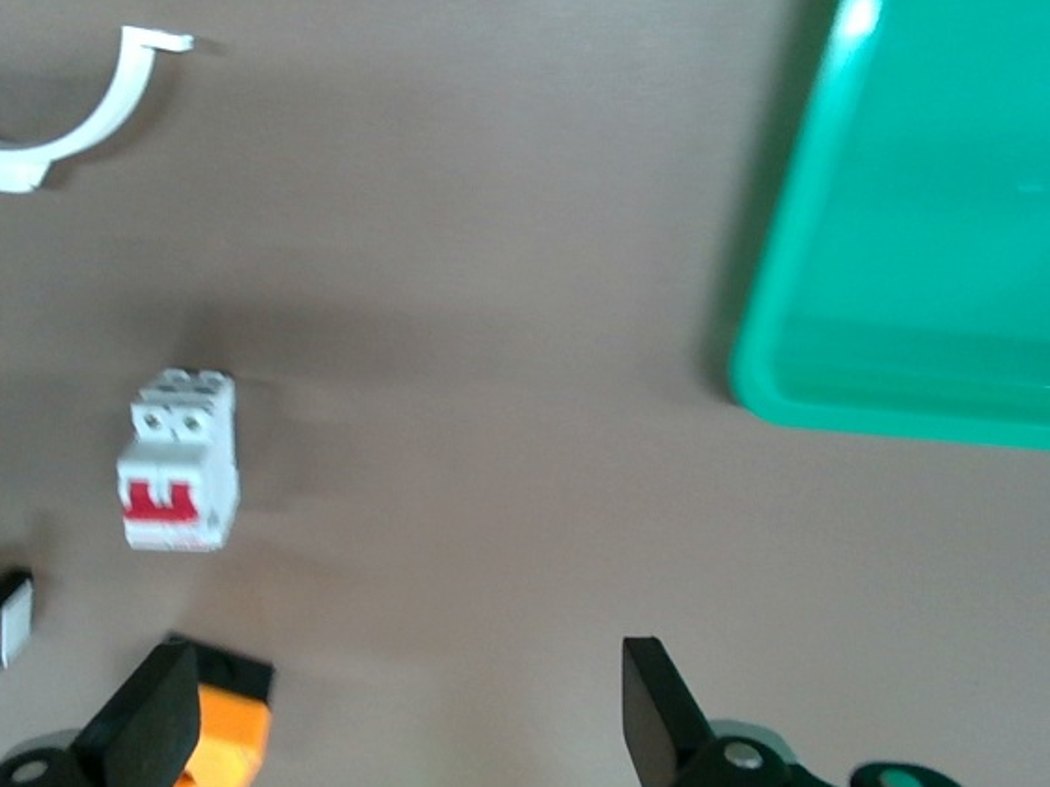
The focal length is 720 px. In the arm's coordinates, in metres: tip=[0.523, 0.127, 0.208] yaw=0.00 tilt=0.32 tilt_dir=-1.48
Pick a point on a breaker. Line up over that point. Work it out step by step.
Breaker: pixel (178, 470)
Spot straight below the gripper: (417, 328)
Offset right in the picture ≈ -0.106 m
Offset up in the picture ≈ -0.041 m
Picture right, in the arm's axes = (cos(yaw), sin(yaw)) = (cos(0.00), sin(0.00)) = (1.000, 0.000)
Picture up, in the arm's axes = (-sin(yaw), cos(yaw)) = (0.000, 1.000)
Move = offset right × picture right + offset up × picture up = -0.106 × (1.000, 0.000) + (-0.041) × (0.000, 1.000) = (-0.106, -0.041) m
Goal = tip + move = (0.523, 0.127) + (-0.106, -0.041) = (0.417, 0.086) m
Distance to move = √((-0.106)² + (-0.041)²) = 0.114 m
Lined up before the move (within 0.02 m)? 0.114 ≥ 0.02, so no
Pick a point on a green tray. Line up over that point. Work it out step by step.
Green tray: pixel (898, 316)
Spot straight below the gripper: (417, 328)
Offset right in the picture ≈ 0.247 m
Offset up in the picture ≈ 0.000 m
Picture right, in the arm's axes = (cos(yaw), sin(yaw)) = (cos(0.00), sin(0.00)) = (1.000, 0.000)
Picture up, in the arm's axes = (-sin(yaw), cos(yaw)) = (0.000, 1.000)
Move = offset right × picture right + offset up × picture up = 0.247 × (1.000, 0.000) + 0.000 × (0.000, 1.000) = (0.247, 0.000) m
Goal = tip + move = (0.523, 0.127) + (0.247, 0.000) = (0.770, 0.127) m
Distance to move = √(0.247² + 0.000²) = 0.247 m
Lined up before the move (within 0.02 m)? 0.247 ≥ 0.02, so no
